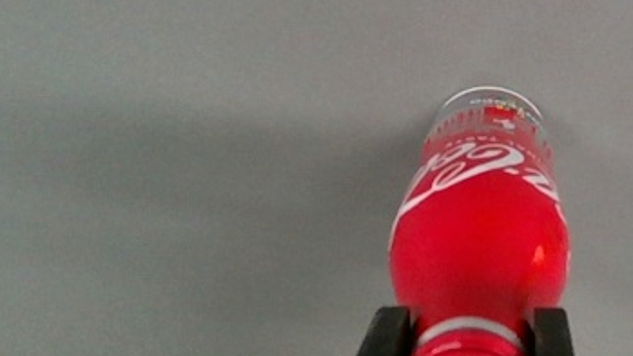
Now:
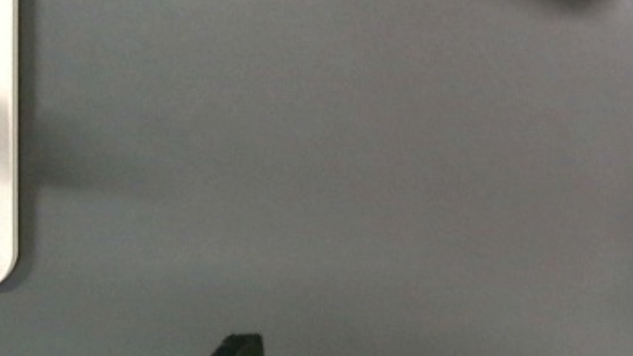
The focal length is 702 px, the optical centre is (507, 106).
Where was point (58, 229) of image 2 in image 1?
out of view
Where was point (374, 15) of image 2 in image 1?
out of view
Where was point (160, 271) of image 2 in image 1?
out of view
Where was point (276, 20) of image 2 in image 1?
out of view
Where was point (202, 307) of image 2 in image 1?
out of view
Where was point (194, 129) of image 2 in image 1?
out of view
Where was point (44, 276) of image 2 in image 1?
out of view
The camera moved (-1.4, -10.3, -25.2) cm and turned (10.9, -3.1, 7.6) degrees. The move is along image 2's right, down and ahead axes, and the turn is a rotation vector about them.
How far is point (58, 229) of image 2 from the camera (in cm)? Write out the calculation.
Match in image 1: out of view, so can't triangulate
Depth by eye: about 54.3 cm
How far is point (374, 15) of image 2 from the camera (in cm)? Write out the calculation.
Match in image 1: out of view, so can't triangulate
Depth by eye: about 53.5 cm
